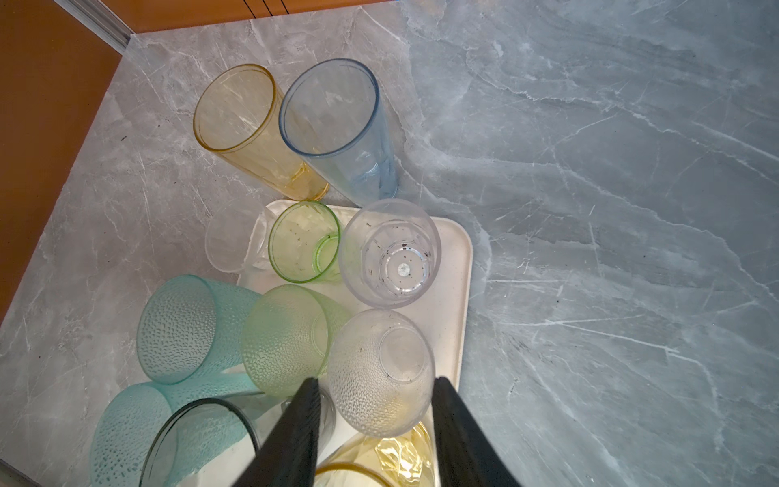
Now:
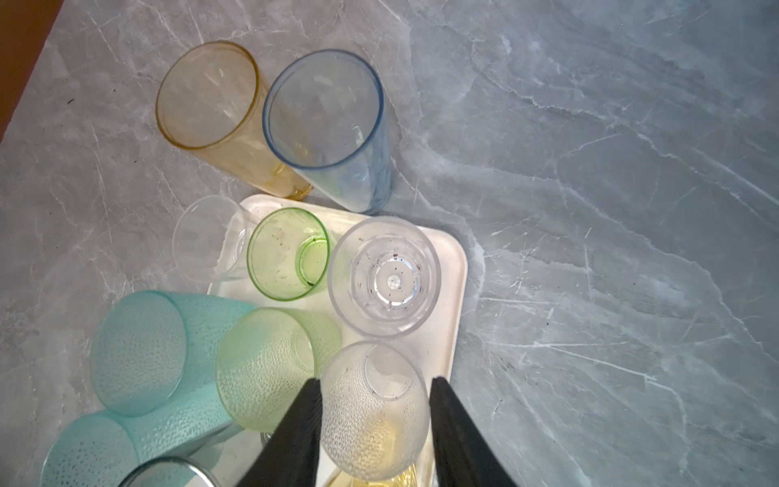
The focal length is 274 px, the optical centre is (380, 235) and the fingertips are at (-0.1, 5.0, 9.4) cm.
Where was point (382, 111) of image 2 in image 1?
[378, 102]
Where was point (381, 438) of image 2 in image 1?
[395, 410]
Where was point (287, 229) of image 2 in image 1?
[304, 224]
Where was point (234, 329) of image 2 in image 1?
[257, 307]
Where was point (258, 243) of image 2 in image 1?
[278, 236]
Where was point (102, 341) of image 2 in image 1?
[146, 321]
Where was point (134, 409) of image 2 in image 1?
[173, 378]
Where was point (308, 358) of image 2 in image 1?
[323, 342]
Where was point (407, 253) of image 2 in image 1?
[415, 240]
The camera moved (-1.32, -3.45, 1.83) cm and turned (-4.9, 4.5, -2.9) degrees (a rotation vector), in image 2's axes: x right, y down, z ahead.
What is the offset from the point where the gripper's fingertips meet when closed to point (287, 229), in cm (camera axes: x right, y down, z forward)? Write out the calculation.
Same point in image 1: (304, 224)
Lens distortion: small
Corrected for the turn = (304, 224) rotated by (4.9, -4.5, 2.9) degrees = (281, 195)
Parallax in y = 195 - 229 = -34 px
Pixels from centre = 195 - 235 = -40 px
Depth = (focal length × move down - pixels from centre × move ahead) / parallax = (274 × (-3.45) - (-40) × 1.83) / (-34) = (-945.3 - (-73.2)) / (-34) = -872.1 / (-34) = 25.7 cm
Right of the camera = (x - centre x) × depth / focal length = (287 - 380) × 25.7 / 274 = -8.7 cm
Down from the camera = (y - centre y) × depth / focal length = (229 - 235) × 25.7 / 274 = -0.6 cm
From the fingertips = (right, down, depth) - fingertips = (-8.7, -0.6, 25.7) - (-0.1, 5.0, 9.4) = (-8.6, -5.6, 16.3) cm
Would the fingertips close on that exact spot? no
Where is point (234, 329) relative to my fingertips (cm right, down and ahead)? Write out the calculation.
Same point in image 1: (257, 307)
Lens distortion: small
Corrected for the turn = (257, 307) rotated by (4.9, -4.5, 2.9) degrees = (230, 278)
Parallax in y = 278 - 329 = -51 px
Pixels from centre = 278 - 235 = 43 px
Depth = (focal length × move down - pixels from centre × move ahead) / parallax = (274 × (-3.45) - 43 × 1.83) / (-51) = (-945.3 - 78.69) / (-51) = -1023.99 / (-51) = 20.1 cm
Right of the camera ≈ -10.7 cm
Down from the camera ≈ 6.5 cm
From the fingertips = (right, down, depth) - fingertips = (-10.7, 6.5, 20.1) - (-0.1, 5.0, 9.4) = (-10.6, 1.5, 10.7) cm
Would the fingertips close on that exact spot? no
